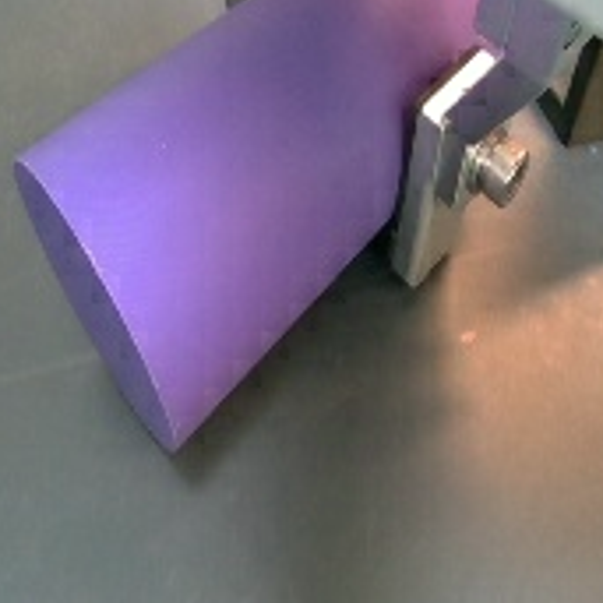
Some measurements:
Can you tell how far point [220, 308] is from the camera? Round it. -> 0.10 m
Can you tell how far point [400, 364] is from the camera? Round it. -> 0.13 m
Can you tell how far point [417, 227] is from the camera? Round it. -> 0.13 m
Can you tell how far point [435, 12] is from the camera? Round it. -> 0.13 m
